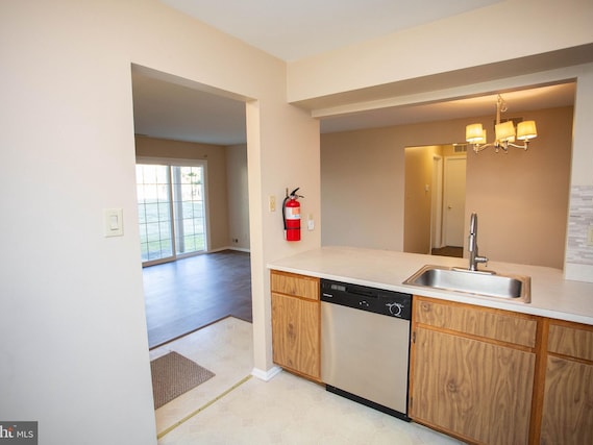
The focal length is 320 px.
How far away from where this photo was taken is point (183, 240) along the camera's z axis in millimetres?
6911

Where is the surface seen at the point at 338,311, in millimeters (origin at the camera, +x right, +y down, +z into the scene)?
(271, 577, 2068)

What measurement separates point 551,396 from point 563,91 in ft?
10.1

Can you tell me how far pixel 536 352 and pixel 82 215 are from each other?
2.13m

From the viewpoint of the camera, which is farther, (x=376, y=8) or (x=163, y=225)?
(x=163, y=225)

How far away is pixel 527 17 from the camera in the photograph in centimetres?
160

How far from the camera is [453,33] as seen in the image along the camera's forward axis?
1.79m

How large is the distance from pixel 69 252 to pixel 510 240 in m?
4.85

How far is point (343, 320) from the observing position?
2.05 meters

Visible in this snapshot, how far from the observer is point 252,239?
240 centimetres

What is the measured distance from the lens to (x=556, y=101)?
11.8 feet

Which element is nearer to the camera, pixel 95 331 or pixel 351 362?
pixel 95 331

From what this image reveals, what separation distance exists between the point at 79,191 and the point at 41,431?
3.27 ft

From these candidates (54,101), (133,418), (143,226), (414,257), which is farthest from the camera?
(143,226)

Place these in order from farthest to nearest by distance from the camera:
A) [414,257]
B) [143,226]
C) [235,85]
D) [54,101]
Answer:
[143,226] > [414,257] > [235,85] > [54,101]

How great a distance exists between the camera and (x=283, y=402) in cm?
215

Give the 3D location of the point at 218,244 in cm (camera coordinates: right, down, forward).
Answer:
(-185, 52, 756)

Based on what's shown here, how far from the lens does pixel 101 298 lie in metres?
1.47

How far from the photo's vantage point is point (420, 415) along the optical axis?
182cm

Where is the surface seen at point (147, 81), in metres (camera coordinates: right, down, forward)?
(-1.30, -1.22, 2.78)

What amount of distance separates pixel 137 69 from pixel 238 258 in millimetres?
5255

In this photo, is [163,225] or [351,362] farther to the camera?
[163,225]

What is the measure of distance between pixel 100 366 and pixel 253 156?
1.51 meters
